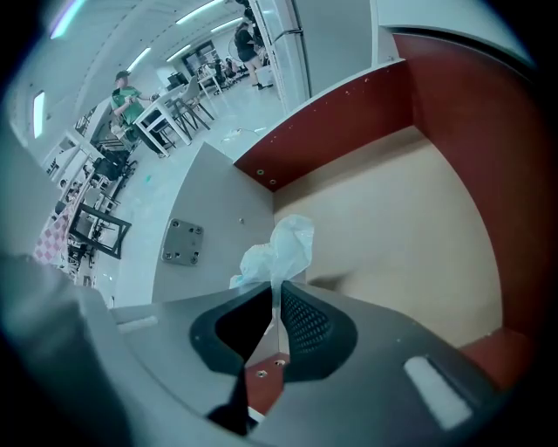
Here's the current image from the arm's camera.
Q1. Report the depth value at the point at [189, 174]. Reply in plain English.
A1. The point at [189, 174] appears at a camera distance of 13 cm.

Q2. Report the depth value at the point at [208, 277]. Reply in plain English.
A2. The point at [208, 277] appears at a camera distance of 11 cm.

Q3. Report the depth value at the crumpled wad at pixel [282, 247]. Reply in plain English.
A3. The crumpled wad at pixel [282, 247] appears at a camera distance of 11 cm.

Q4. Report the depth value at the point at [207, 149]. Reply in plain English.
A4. The point at [207, 149] appears at a camera distance of 16 cm.

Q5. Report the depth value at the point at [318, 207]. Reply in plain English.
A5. The point at [318, 207] appears at a camera distance of 18 cm.

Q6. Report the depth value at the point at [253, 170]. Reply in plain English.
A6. The point at [253, 170] appears at a camera distance of 20 cm.

